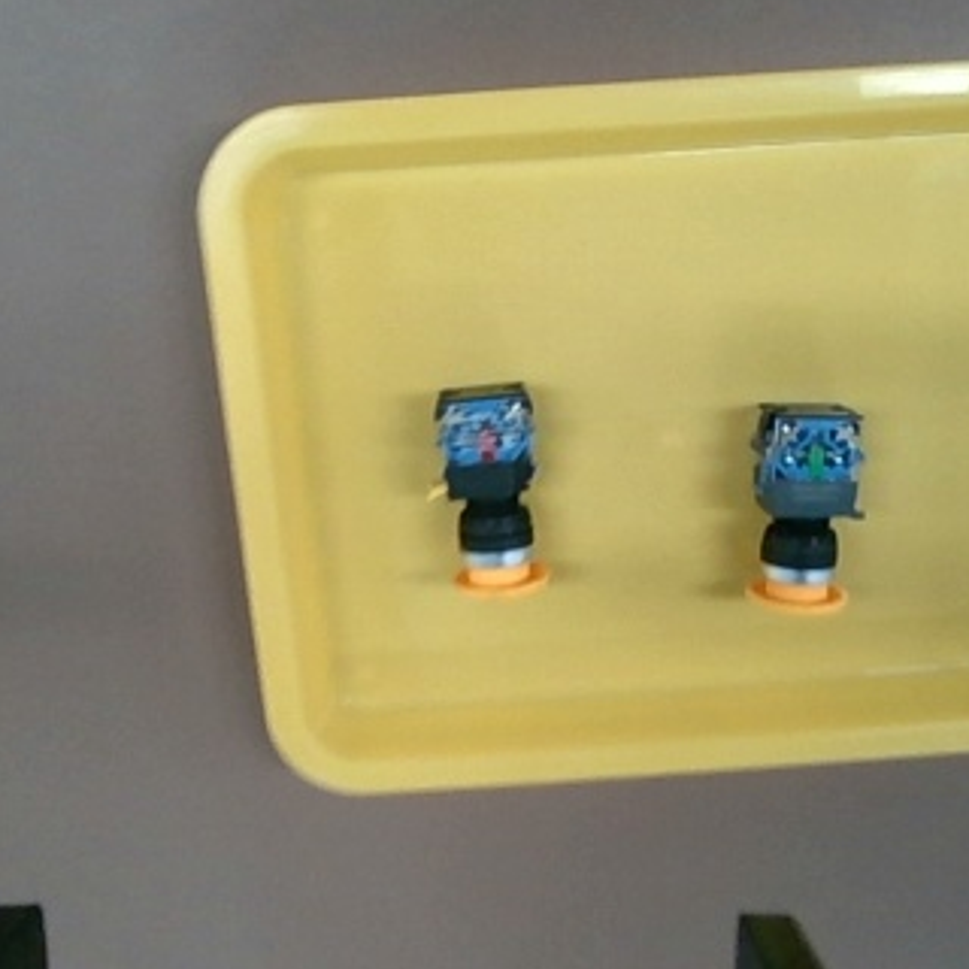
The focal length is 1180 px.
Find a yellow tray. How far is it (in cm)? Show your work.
Position in the image: (906, 243)
Opposite edges: (670, 83), (714, 766)
Span in the image = √((714 - 670)² + (766 - 83)²) = 684 px
True span ≈ 26.5 cm
Depth = focal length · true span / span in the image = 1180 · 26.5 / 684 = 45.7 cm
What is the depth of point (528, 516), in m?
0.45
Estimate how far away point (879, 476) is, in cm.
46.5
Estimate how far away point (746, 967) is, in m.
0.14
